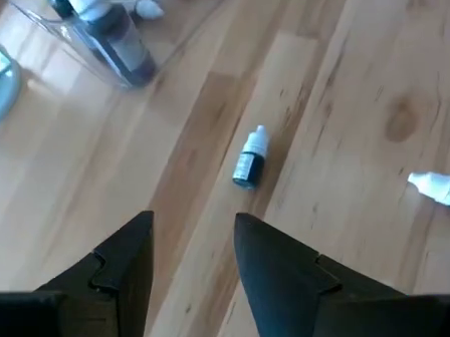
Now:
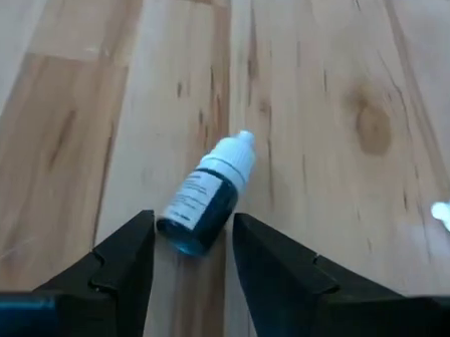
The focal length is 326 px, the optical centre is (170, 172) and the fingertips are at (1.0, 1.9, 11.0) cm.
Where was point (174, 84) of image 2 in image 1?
[279, 90]
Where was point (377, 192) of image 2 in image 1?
[383, 164]
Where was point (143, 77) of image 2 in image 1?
[263, 86]
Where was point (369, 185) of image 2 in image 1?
[380, 159]
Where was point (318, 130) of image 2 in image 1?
[359, 123]
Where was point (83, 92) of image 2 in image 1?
[231, 93]
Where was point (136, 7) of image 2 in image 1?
[269, 42]
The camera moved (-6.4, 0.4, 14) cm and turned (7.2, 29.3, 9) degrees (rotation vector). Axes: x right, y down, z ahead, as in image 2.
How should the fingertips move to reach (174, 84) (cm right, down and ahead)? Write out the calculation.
In image 1: (279, 90)
Lens distortion: small
Corrected for the turn = (279, 90) rotated by (-7.2, -29.3, -9) degrees = (97, 132)
Parallax in x = 97 - 174 = -77 px
Pixels from centre = 97 - 170 = -73 px
Depth = (focal length · move right - pixels from centre · move ahead) / parallax = (326 · (-6.4) - (-73) · 14) / (-77) = (-2086.4 - (-1022)) / (-77) = -1064.4 / (-77) = 13.8 cm
Right of the camera = (x - centre x) · depth / focal length = (174 - 170) · 13.8 / 326 = 0.2 cm
Down from the camera = (y - centre y) · depth / focal length = (84 - 172) · 13.8 / 326 = -3.7 cm
Offset = (right, down, depth) - fingertips = (0.2, -3.7, 13.8) - (1.0, 1.9, 11.0) = (-0.8, -5.6, 2.8) cm
Would the fingertips close on that exact spot? no
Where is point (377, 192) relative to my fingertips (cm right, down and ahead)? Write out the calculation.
In image 1: (383, 164)
Lens distortion: small
Corrected for the turn = (383, 164) rotated by (-7.2, -29.3, -9) degrees = (192, 188)
Parallax in x = 192 - 377 = -185 px
Pixels from centre = 192 - 170 = 22 px
Depth = (focal length · move right - pixels from centre · move ahead) / parallax = (326 · (-6.4) - 22 · 14) / (-185) = (-2086.4 - 308) / (-185) = -2394.4 / (-185) = 12.9 cm
Right of the camera = (x - centre x) · depth / focal length = (377 - 170) · 12.9 / 326 = 8.2 cm
Down from the camera = (y - centre y) · depth / focal length = (192 - 172) · 12.9 / 326 = 0.8 cm
Offset = (right, down, depth) - fingertips = (8.2, 0.8, 12.9) - (1.0, 1.9, 11.0) = (7.2, -1.1, 1.9) cm
Would the fingertips close on that exact spot? no
